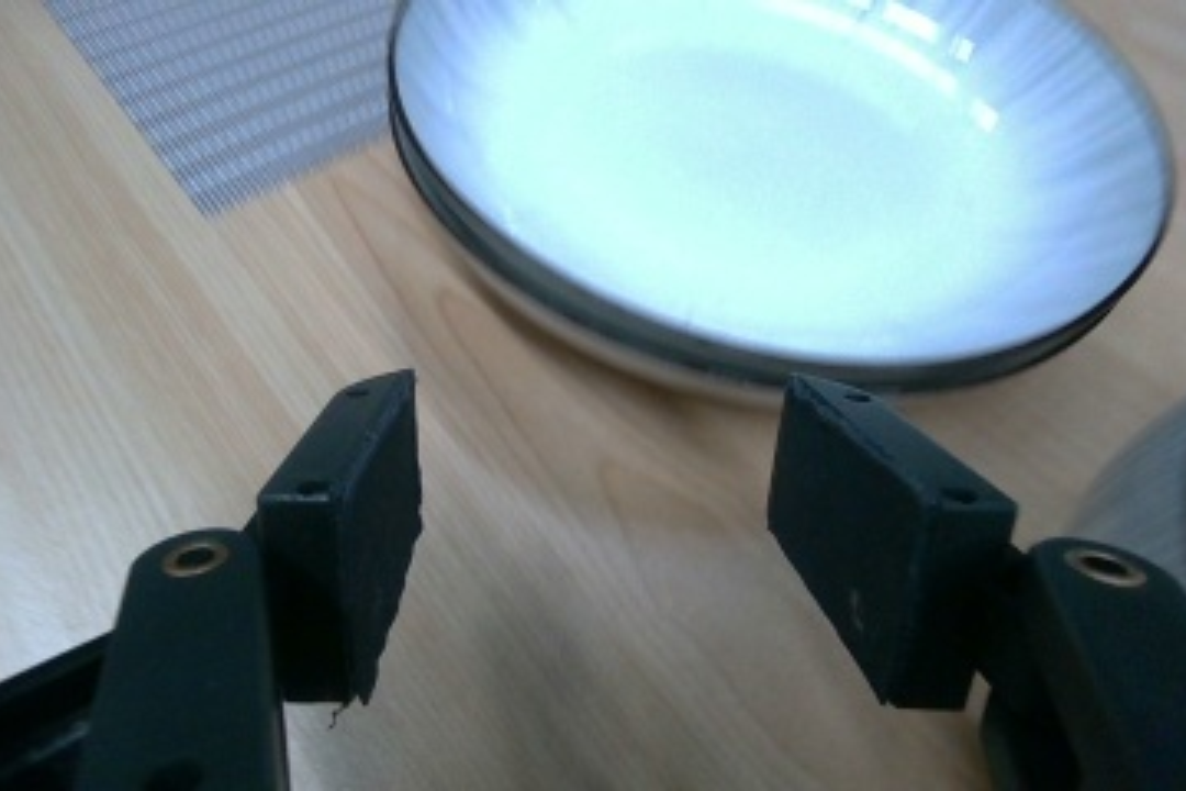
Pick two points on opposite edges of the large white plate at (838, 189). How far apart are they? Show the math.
Actual size ≈ 15.7 cm
Edges: (423, 194), (1171, 194)
Apparent size = 1171 − 423 = 748 px
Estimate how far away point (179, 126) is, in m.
0.205
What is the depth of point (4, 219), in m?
0.183
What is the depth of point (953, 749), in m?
0.126
